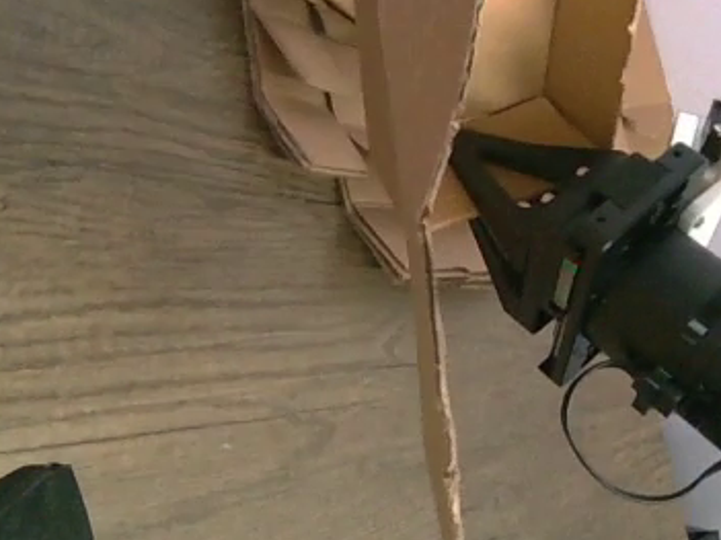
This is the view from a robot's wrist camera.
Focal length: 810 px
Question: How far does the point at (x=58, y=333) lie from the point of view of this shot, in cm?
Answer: Approx. 36.3 cm.

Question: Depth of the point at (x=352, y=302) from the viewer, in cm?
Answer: Approx. 49.7 cm.

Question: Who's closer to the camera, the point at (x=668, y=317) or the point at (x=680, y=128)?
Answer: The point at (x=668, y=317).

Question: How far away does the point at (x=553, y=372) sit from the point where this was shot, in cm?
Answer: Approx. 32.8 cm.

